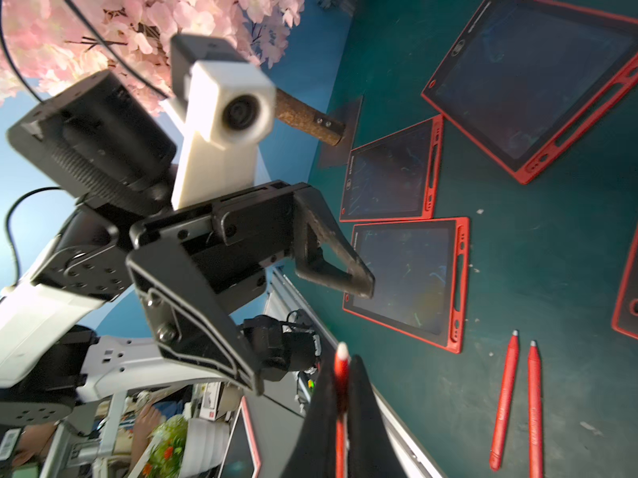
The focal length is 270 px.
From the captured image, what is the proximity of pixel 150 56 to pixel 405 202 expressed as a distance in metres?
0.46

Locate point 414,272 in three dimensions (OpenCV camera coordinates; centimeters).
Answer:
(13.2, 4.1, 36.1)

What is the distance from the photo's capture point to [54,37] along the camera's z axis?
346 mm

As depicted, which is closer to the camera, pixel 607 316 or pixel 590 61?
pixel 607 316

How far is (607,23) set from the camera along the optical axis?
0.22m

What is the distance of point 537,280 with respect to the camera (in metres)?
0.24

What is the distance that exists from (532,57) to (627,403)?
0.31 metres

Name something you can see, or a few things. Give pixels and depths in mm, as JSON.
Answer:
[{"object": "red stylus", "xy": [342, 361], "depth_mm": 90}]

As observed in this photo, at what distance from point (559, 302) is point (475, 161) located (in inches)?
6.57

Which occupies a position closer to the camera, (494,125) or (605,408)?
(605,408)

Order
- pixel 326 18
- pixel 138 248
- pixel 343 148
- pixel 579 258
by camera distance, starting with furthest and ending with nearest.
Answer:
pixel 326 18 → pixel 343 148 → pixel 579 258 → pixel 138 248

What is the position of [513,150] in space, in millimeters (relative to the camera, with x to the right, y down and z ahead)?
(212, -90, 274)

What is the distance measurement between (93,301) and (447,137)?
1.497 ft

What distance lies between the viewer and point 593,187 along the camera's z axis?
213 millimetres

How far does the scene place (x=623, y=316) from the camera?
7.44 inches

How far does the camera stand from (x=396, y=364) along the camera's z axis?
0.36m

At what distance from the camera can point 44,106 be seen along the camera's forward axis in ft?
0.55

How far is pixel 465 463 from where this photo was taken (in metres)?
0.27
